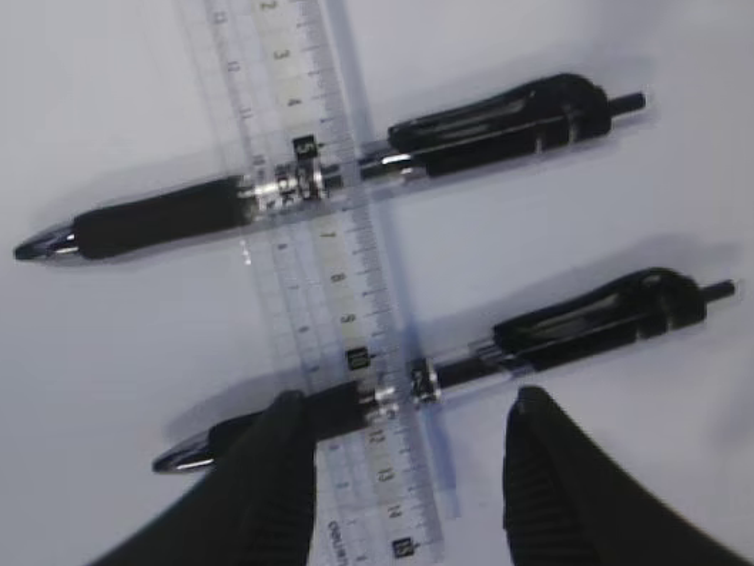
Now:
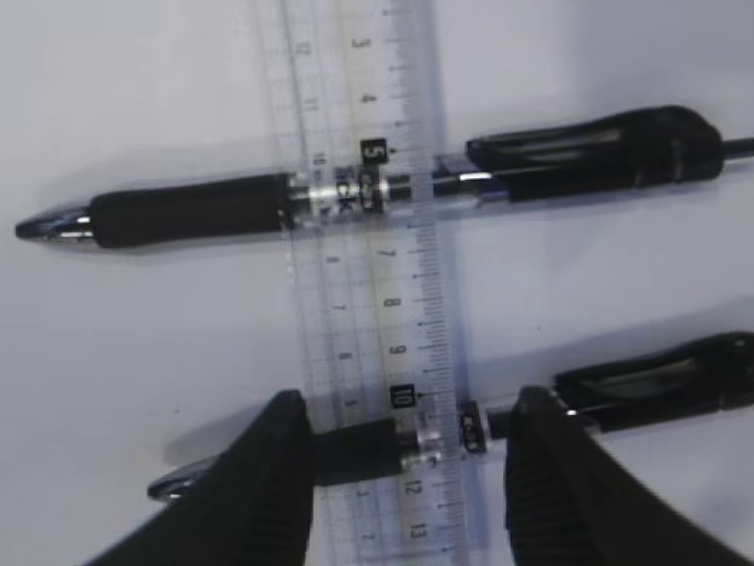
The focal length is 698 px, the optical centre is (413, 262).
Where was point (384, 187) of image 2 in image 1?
[318, 178]
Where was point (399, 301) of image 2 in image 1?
[344, 276]
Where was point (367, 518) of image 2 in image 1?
[340, 468]
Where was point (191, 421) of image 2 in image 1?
[180, 401]
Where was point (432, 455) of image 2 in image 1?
[390, 407]
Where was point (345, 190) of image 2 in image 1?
[285, 184]
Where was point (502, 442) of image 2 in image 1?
[456, 391]
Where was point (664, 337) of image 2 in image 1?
[587, 282]
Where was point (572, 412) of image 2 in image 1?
[509, 356]
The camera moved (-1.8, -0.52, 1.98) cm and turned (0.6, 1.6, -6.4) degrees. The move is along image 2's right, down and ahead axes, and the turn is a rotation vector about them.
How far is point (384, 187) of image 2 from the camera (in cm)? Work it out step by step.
Match in image 1: (318, 178)
Lens distortion: small
Without the rotation = (318, 178) rotated by (-0.6, -1.6, 6.4) degrees = (308, 174)
Disparity in x = 308 − 384 = -76 px
Pixels from centre = 308 − 413 = -105 px
Depth = (focal length × move right − pixels from centre × move ahead) / disparity = (698 × (-1.8) − (-105) × 1.98) / (-76) = (-1256.4 − (-207.9)) / (-76) = -1048.5 / (-76) = 13.8 cm
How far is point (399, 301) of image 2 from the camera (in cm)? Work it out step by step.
Match in image 1: (344, 276)
Lens distortion: small
Without the rotation = (344, 276) rotated by (-0.6, -1.6, 6.4) degrees = (323, 274)
Disparity in x = 323 − 399 = -76 px
Pixels from centre = 323 − 413 = -90 px
Depth = (focal length × move right − pixels from centre × move ahead) / disparity = (698 × (-1.8) − (-90) × 1.98) / (-76) = (-1256.4 − (-178.2)) / (-76) = -1078.2 / (-76) = 14.2 cm
